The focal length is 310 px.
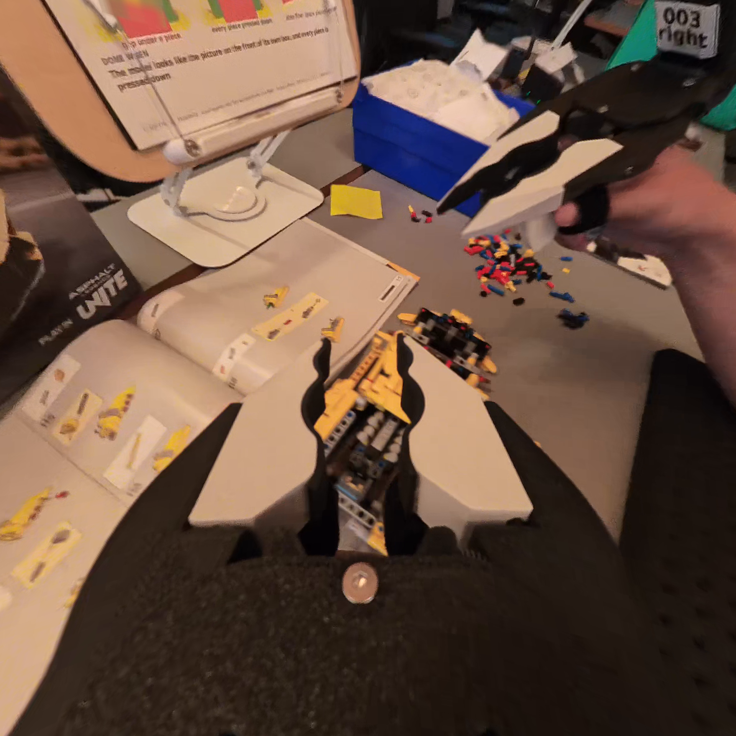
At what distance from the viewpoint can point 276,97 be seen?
0.305m

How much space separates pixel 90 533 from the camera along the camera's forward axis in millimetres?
221

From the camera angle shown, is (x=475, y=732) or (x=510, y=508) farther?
(x=510, y=508)

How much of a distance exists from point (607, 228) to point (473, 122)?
1.085 ft

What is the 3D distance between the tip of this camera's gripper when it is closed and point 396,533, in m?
0.150

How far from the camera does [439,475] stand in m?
0.072

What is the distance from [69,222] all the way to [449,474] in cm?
35.0

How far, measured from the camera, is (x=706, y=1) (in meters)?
0.161

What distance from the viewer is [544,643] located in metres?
0.043

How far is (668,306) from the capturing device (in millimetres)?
442

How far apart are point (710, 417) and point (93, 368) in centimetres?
59.1

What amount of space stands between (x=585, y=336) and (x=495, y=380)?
15.5 centimetres

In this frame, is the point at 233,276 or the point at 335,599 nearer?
the point at 335,599

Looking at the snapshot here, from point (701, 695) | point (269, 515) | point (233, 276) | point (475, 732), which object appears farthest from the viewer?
point (233, 276)

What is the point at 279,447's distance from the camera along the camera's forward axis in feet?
0.257

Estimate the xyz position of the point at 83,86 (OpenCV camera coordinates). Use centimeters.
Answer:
(-19.3, -19.1, 21.0)

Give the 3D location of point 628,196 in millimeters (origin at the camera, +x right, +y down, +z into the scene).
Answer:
(182, -120, 216)

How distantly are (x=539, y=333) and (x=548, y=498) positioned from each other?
36.9 cm

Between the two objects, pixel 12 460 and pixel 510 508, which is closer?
pixel 510 508

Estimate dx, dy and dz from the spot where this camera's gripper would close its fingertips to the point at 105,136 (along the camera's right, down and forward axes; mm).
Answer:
(-192, -155, 73)

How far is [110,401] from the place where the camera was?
0.245 meters

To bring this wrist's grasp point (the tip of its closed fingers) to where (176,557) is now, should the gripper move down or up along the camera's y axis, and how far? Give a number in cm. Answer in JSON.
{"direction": "down", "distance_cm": 4.9}

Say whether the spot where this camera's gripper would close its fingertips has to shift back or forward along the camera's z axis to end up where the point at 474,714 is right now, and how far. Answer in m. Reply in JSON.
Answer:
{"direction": "back", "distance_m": 0.115}

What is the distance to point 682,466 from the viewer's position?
29.0 cm

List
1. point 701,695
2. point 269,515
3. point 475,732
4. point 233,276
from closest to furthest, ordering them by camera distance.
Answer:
point 475,732, point 269,515, point 701,695, point 233,276

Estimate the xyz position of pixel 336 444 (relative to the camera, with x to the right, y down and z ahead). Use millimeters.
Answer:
(-25, 62, 251)

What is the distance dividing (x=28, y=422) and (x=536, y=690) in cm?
35.6
